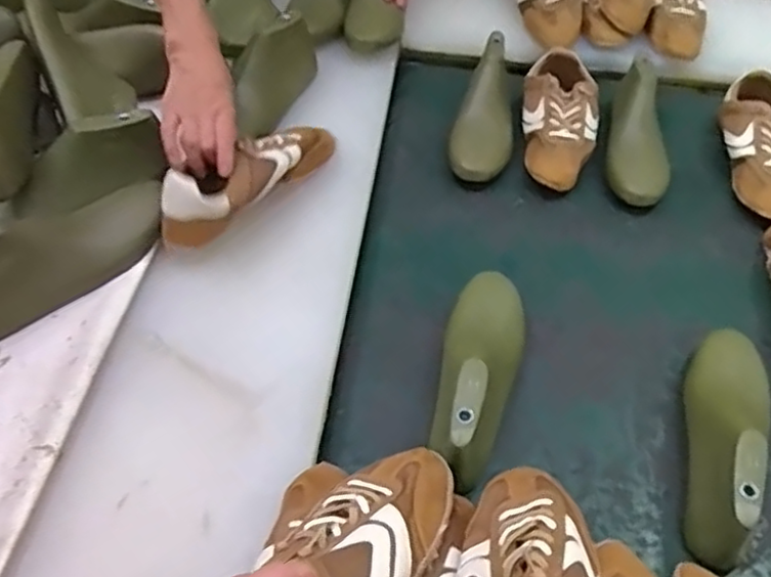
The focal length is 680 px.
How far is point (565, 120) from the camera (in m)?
0.960
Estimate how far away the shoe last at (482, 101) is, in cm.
98.4
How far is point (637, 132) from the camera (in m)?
0.943
